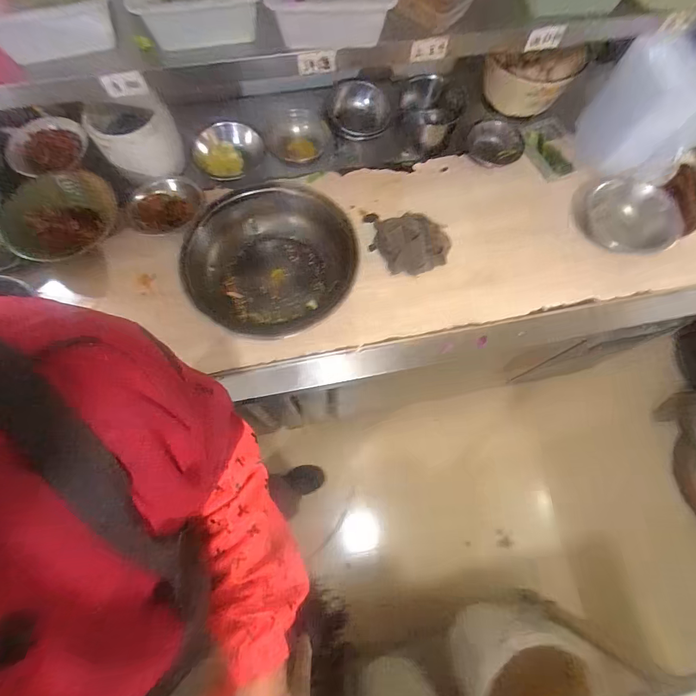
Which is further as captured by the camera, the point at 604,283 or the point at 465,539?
the point at 465,539

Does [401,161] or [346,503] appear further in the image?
[346,503]

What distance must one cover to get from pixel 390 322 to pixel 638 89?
2.515 ft

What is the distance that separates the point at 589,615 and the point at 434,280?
116.8 cm

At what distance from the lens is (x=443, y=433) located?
5.025ft

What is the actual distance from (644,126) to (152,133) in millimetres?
1105

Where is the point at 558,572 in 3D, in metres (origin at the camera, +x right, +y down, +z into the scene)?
(0.708, 0.754, 1.282)

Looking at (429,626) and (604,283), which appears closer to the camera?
(604,283)

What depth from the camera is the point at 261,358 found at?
77.3cm

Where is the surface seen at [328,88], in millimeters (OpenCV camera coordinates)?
(-52, -693, 1020)

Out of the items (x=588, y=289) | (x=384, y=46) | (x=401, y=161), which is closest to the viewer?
(x=384, y=46)

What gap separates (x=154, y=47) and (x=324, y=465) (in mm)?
1329

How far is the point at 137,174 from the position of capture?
2.836 feet

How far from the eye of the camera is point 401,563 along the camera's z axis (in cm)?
140.9

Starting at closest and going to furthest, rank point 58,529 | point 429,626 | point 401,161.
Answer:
point 58,529 → point 401,161 → point 429,626

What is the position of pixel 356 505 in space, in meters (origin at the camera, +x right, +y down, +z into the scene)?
(0.035, 0.614, 1.482)

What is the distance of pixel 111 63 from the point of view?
0.643 meters

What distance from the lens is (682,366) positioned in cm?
155.4

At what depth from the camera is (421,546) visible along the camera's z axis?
1.425m

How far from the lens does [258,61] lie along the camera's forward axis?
2.195 ft

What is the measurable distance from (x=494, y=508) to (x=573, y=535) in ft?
0.849

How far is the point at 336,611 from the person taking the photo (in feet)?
4.368

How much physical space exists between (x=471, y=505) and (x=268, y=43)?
1506 millimetres
